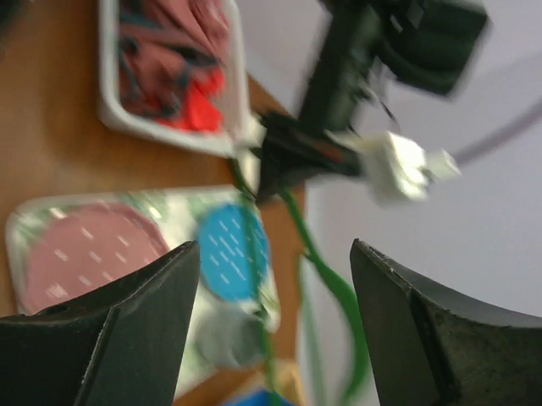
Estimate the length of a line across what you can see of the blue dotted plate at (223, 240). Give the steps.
Actual span ≈ 18.8 cm
Opposite edges: (228, 204), (240, 299)
Span in pixels = √((240 - 228)² + (299 - 204)²) = 96 px
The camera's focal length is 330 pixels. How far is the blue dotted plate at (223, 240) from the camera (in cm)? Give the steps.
Distance from the camera = focal length · actual span / span in pixels = 330 · 18.8 / 96 = 64.6 cm
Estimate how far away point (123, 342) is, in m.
0.076
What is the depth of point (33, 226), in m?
0.404
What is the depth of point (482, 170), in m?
0.728
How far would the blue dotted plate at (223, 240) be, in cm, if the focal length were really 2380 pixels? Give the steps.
Distance from the camera = focal length · actual span / span in pixels = 2380 · 18.8 / 96 = 466.1 cm
